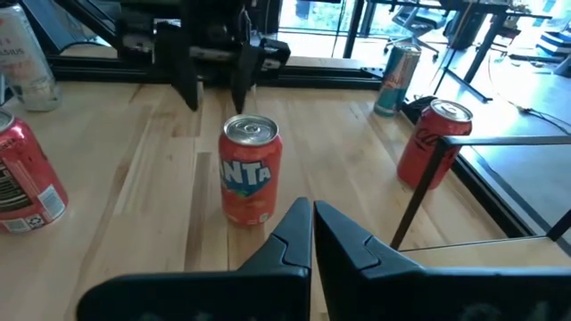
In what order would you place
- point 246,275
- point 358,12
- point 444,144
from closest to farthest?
point 246,275
point 444,144
point 358,12

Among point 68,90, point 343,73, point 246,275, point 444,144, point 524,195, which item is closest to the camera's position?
point 246,275

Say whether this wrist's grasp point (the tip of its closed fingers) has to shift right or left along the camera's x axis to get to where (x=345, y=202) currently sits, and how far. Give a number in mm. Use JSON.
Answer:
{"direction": "right", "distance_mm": 64}

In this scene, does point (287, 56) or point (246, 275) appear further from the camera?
point (287, 56)

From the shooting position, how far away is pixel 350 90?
2.164ft

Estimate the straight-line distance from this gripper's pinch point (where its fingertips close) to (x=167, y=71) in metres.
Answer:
0.259

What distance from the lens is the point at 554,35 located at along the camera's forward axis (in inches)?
140.77

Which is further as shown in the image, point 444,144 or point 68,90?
point 68,90

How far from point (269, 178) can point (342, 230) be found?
0.217 m

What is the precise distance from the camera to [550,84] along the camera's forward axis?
329.5cm

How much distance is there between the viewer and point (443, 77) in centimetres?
315.2

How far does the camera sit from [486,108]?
2.675 meters

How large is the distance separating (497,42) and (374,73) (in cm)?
373.1

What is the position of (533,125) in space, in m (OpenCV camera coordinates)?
(2.115, -0.315, 2.507)

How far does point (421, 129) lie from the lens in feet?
1.265

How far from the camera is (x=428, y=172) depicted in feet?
0.732

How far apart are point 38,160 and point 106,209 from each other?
91mm

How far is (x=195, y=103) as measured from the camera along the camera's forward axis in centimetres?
27.5

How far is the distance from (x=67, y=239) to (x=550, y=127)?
3.341 m

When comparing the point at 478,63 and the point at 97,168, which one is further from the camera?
the point at 478,63

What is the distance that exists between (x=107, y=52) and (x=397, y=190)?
662 mm

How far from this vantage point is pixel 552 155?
216.1 cm

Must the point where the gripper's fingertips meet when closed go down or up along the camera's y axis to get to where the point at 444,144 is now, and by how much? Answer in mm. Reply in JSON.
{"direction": "up", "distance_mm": 31}

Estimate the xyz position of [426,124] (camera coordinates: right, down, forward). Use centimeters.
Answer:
(17.6, -4.8, 37.6)

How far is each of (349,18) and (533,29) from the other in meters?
2.477

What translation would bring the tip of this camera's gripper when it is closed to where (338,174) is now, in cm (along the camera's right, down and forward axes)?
(6.1, 0.1, 32.8)

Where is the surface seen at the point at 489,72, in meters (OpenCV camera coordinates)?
(2.296, -1.027, 3.325)
